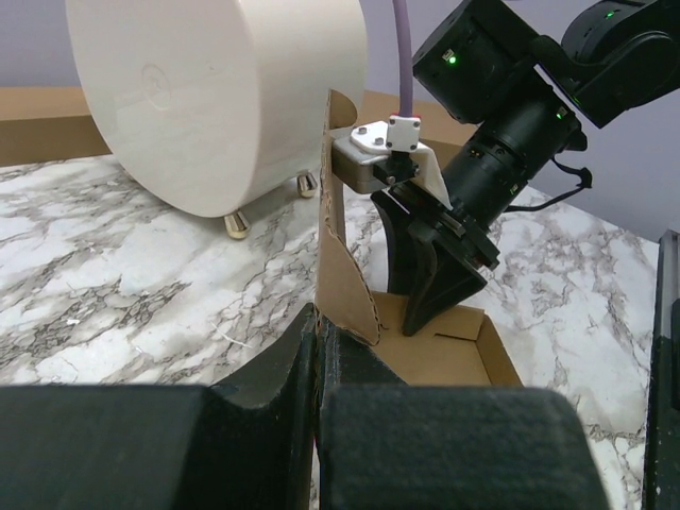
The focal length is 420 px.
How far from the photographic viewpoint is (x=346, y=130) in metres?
0.264

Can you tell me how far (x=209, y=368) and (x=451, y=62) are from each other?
0.878 feet

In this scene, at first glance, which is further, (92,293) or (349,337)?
(92,293)

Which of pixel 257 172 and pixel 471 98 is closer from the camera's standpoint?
pixel 471 98

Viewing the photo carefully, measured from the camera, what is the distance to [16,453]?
3.0cm

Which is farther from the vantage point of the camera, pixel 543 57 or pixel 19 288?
pixel 19 288

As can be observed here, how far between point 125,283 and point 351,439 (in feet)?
1.208

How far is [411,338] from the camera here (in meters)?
0.358

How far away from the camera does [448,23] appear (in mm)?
262

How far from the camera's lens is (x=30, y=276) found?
333mm

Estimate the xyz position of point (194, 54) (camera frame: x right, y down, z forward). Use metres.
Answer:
(-0.112, -0.155, 0.312)

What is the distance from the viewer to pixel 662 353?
0.425 m

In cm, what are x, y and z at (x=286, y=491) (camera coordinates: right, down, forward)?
(-0.9, 3.8, 6.8)

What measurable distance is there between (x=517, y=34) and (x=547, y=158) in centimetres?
9.0

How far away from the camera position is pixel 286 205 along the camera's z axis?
0.495 metres

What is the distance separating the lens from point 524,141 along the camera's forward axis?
29.0 centimetres

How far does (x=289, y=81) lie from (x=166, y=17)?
0.101 m
